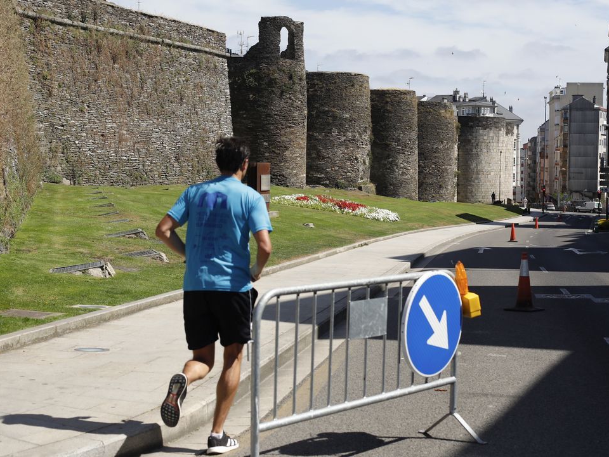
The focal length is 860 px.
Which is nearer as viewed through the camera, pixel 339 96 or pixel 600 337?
pixel 600 337

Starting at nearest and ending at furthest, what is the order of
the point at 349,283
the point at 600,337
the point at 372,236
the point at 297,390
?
1. the point at 349,283
2. the point at 297,390
3. the point at 600,337
4. the point at 372,236

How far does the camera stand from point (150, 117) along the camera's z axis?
1622 inches

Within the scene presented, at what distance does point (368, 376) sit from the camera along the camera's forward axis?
8289 mm

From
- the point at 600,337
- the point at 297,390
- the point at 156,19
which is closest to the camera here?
the point at 297,390

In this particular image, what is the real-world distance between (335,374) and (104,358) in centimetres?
226

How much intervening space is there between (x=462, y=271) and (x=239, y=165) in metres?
5.20

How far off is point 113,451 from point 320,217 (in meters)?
32.6

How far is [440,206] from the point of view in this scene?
64582 millimetres

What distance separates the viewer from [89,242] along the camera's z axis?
59.8ft

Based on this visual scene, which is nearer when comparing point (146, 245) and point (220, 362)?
point (220, 362)

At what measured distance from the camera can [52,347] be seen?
29.6 feet

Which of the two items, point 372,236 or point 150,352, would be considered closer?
point 150,352

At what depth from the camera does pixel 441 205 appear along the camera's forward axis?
2626 inches

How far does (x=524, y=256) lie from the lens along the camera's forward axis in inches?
512

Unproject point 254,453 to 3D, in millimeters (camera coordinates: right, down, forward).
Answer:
(-312, 1396, 5356)

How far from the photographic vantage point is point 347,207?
44.5 meters

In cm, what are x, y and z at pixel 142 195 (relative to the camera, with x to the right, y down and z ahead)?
(-607, -125, 3249)

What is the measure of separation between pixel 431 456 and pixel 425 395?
192cm

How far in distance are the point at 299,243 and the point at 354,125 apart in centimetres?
3820

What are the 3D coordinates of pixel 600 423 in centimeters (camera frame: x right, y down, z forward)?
(228, 150, 655)

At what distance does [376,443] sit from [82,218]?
16970 millimetres

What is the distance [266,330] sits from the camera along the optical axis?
10473 millimetres
